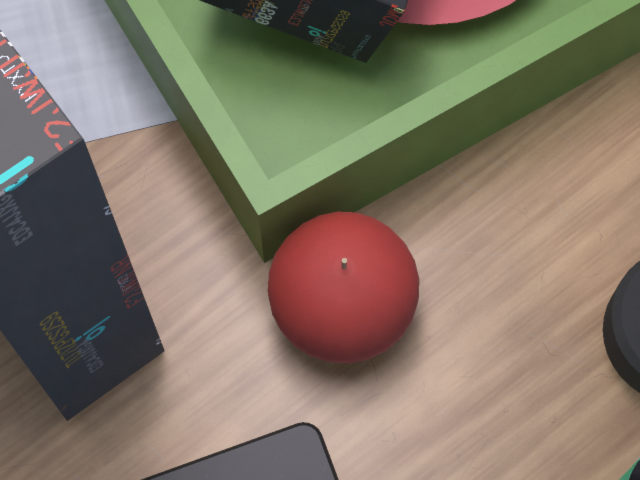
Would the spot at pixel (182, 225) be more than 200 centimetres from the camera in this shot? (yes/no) no
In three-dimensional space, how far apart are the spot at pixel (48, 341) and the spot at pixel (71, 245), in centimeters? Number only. 8.6
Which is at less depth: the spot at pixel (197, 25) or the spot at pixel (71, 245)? spot at pixel (71, 245)
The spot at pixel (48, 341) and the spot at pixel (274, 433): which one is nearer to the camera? spot at pixel (48, 341)
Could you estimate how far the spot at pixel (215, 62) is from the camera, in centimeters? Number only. 86.4
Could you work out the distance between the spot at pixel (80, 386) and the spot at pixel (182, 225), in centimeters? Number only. 11.0
